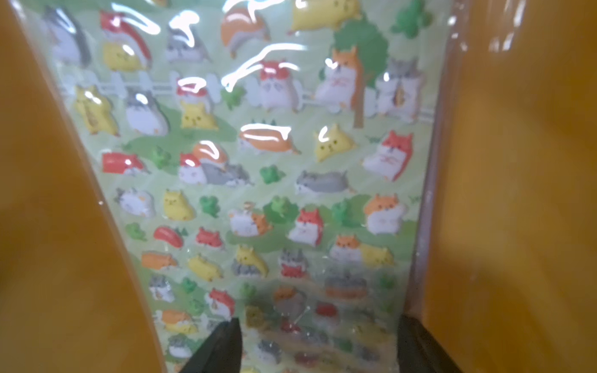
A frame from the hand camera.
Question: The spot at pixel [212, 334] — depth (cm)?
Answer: roughly 8.9 centimeters

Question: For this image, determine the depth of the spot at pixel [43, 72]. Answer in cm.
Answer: roughly 7.7 centimeters

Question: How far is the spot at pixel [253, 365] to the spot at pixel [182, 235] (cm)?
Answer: roughly 6.2 centimeters

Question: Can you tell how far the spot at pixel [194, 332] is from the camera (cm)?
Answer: roughly 12.1 centimeters

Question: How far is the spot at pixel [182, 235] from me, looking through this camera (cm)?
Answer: roughly 9.8 centimeters

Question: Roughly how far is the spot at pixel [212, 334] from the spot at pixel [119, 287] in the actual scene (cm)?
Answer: roughly 4.7 centimeters

